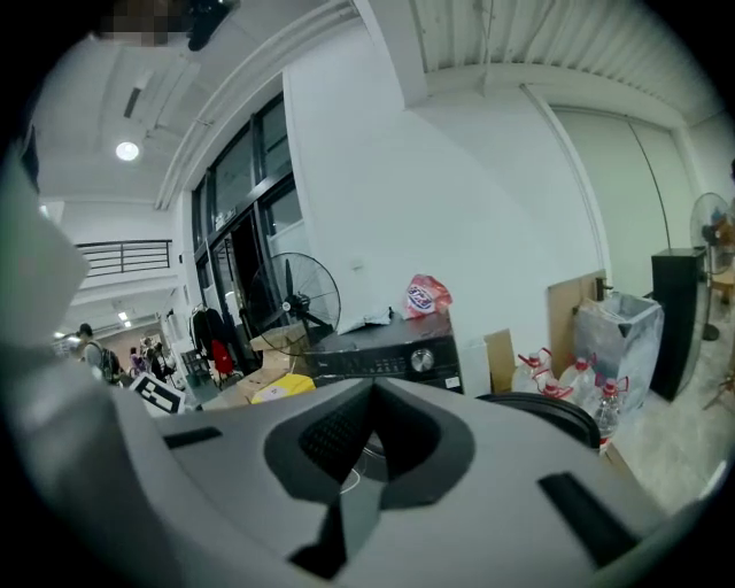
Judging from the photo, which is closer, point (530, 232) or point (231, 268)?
point (530, 232)

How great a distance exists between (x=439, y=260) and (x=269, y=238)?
212.5cm

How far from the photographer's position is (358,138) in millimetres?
1181

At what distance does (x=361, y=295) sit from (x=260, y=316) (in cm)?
87.2

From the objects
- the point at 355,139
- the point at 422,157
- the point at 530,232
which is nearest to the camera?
the point at 530,232

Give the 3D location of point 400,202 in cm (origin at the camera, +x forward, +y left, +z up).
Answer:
(117.7, -19.8, 66.2)

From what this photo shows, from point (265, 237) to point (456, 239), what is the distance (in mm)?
2252

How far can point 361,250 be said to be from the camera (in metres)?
1.33

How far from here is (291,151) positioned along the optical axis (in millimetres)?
1412

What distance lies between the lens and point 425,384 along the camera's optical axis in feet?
1.62

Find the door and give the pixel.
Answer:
(634, 190)

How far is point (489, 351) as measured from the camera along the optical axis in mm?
1056

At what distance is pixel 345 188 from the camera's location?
4.251 feet

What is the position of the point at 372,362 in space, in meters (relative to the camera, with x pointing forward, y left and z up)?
(0.548, 0.002, -0.229)

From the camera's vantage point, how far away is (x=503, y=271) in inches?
39.99

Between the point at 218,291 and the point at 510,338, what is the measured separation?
4181 mm

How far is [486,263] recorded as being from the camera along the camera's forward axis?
3.442 feet

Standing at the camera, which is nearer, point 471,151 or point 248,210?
point 471,151
